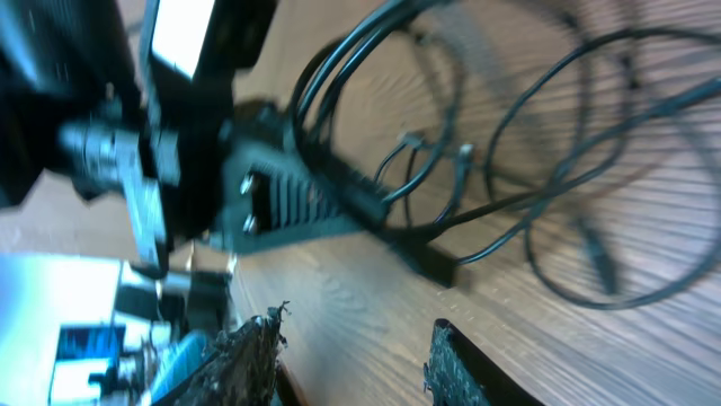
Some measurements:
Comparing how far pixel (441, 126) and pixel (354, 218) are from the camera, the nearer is pixel (354, 218).
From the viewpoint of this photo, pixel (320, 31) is 71.0 centimetres away.
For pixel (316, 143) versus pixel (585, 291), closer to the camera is pixel (316, 143).
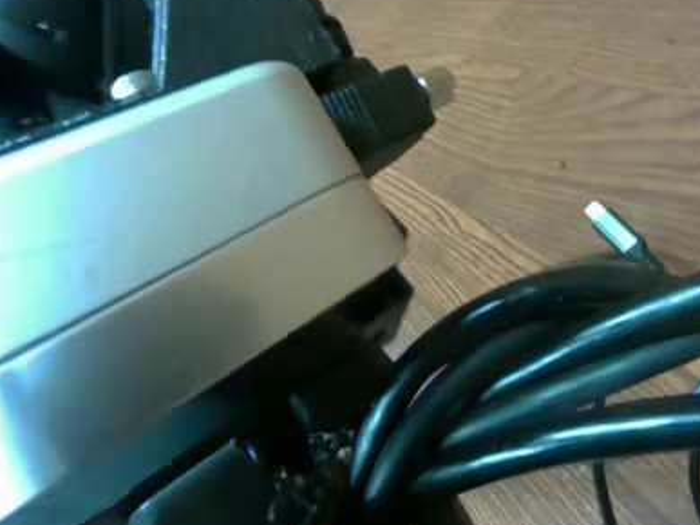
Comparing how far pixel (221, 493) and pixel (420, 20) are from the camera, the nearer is pixel (221, 493).
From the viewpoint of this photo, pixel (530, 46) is 46.4 centimetres away.
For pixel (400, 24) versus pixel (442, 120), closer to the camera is pixel (442, 120).
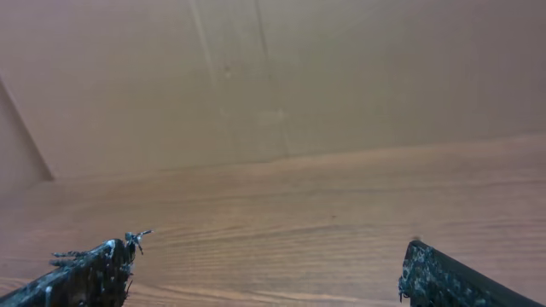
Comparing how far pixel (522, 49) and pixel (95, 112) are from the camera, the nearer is pixel (522, 49).
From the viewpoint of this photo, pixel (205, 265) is 38.6 centimetres away.
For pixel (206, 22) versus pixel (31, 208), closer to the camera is pixel (206, 22).
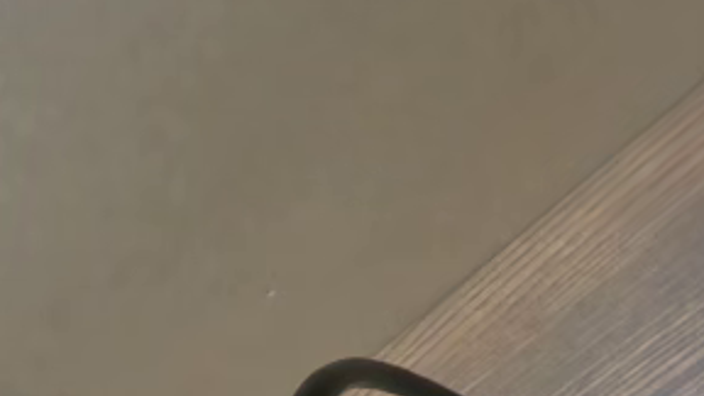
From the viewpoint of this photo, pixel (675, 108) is 57.4 centimetres away.
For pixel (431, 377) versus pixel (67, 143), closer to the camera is pixel (67, 143).
